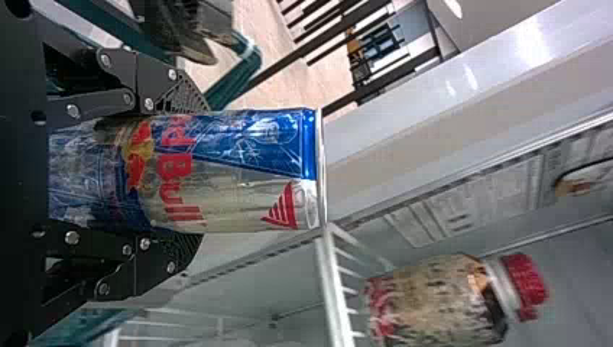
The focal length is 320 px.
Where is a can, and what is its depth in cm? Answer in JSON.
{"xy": [217, 171], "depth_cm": 11.4}
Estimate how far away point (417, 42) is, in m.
4.439
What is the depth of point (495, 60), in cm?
20.0
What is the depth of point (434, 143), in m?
0.226
